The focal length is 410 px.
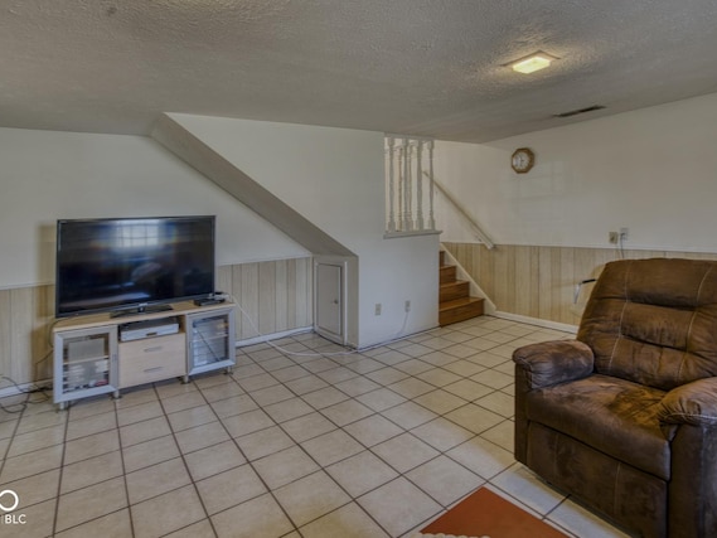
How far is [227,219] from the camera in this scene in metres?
4.11

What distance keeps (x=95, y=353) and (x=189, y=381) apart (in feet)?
2.47

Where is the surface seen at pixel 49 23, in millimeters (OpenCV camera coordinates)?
(-1235, -983, 1617)

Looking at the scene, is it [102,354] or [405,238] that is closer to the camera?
[102,354]

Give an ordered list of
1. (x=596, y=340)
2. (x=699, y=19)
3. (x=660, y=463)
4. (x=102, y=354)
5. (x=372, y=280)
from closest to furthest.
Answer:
(x=660, y=463)
(x=699, y=19)
(x=596, y=340)
(x=102, y=354)
(x=372, y=280)

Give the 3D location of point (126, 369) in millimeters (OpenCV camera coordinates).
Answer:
(-1780, 774, 3115)

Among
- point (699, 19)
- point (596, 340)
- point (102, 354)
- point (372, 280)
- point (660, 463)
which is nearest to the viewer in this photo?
point (660, 463)

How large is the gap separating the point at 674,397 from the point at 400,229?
3175mm

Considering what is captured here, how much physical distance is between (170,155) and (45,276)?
145 centimetres

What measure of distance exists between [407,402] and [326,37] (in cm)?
237

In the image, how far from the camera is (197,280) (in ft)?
11.7

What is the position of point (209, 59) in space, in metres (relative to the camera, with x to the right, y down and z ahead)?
(-0.76, -1.06, 2.07)

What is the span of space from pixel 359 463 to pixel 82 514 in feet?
4.47

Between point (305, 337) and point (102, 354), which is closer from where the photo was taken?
point (102, 354)

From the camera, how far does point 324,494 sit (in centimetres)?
203

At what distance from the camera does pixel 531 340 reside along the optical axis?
4362 millimetres

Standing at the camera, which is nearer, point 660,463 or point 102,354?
point 660,463

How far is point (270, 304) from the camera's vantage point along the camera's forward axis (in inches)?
176

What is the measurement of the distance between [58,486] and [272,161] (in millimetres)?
2565

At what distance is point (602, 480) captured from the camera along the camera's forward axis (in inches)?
70.0

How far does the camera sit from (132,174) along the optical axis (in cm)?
360

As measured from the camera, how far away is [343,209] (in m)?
3.94

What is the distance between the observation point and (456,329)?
4.83 m
